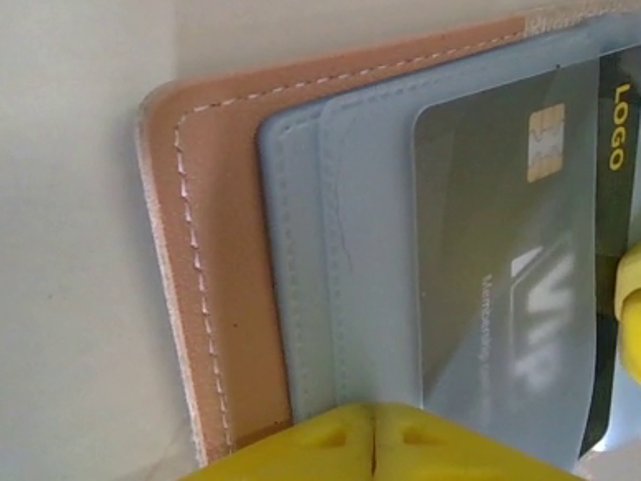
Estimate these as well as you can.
Going by depth from the camera, is the surface at <32, 50> the nearer one relative to the surface at <436, 273>? yep
What's the depth of the card holder at <207, 280> in this frame? Answer in m. A rough figure will do. Number only. 0.08
Which one is more distant from the lens: the surface at <313, 376> or the surface at <622, 414>? surface at <622, 414>
Guess how far the surface at <177, 95> is from the lens. Answer in m. A rough figure will do. Number only. 0.07
depth from camera for the surface at <387, 344>
Answer in m. A rough figure will do. Number only. 0.09
Compute the norm of the vector from the surface at <622, 414> to the surface at <387, 344>. Answer in m. A rough figure will do. Number only. 0.08
Can you measure the card holder at <207, 280> to the surface at <32, 50>? Answer in m. A rough figure will do. Number only. 0.03
